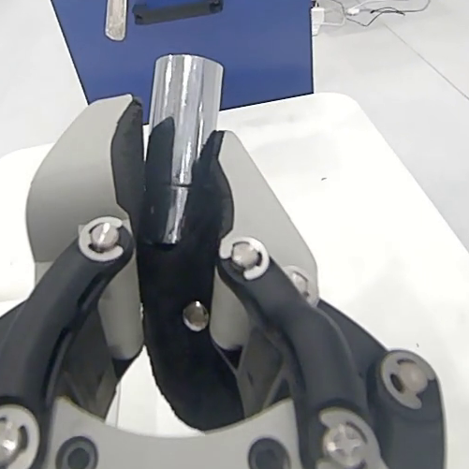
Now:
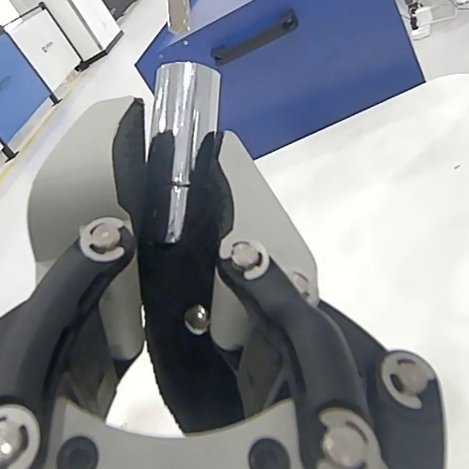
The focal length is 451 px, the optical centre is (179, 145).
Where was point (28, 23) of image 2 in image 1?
out of view
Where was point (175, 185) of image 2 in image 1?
moved
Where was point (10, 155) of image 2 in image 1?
out of view
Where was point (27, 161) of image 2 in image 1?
out of view
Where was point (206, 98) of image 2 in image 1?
moved
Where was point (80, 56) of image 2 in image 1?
out of view
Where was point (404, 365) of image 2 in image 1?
on the gripper
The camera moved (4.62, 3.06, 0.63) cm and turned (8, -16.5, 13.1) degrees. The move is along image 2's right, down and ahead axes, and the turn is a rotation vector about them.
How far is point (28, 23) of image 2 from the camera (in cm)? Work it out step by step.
In image 1: out of view, so can't triangulate
Estimated depth ≈ 575.7 cm
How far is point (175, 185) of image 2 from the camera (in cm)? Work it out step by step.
In image 1: it moved, so can't triangulate
Estimated depth ≈ 11.8 cm
